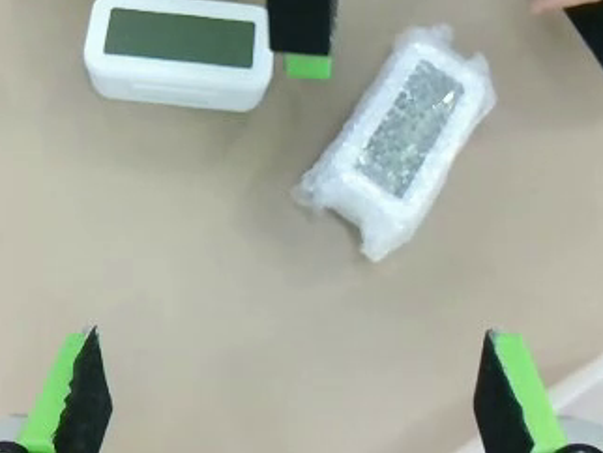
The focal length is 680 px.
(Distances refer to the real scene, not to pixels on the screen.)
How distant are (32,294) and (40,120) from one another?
0.132 meters

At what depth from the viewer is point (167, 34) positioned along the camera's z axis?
18.40 inches

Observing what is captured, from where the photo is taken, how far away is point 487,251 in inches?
20.48

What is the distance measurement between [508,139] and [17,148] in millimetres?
392

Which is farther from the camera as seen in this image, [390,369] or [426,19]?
[426,19]

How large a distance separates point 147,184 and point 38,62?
0.134 metres

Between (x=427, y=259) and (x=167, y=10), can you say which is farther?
(x=427, y=259)

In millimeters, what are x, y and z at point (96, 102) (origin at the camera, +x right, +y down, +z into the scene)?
(-156, -93, 493)

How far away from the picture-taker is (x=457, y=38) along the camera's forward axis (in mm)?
564

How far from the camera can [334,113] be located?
20.70 inches

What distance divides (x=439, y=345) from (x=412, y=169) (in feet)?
0.436

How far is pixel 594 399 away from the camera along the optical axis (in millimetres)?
512

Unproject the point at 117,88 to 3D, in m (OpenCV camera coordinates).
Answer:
(-0.135, -0.100, 0.478)

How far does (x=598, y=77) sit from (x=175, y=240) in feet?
1.340

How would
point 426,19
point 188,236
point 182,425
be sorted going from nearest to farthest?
1. point 182,425
2. point 188,236
3. point 426,19

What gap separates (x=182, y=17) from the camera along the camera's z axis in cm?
47.3

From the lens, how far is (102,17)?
1.514 feet

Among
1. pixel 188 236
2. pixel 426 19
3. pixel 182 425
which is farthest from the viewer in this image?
pixel 426 19

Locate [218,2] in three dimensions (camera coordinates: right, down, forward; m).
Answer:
(-0.061, -0.165, 0.482)

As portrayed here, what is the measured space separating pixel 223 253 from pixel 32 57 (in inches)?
8.52

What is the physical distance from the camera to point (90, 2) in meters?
0.512

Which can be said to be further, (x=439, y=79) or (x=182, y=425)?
(x=439, y=79)

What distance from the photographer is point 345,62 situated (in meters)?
0.538
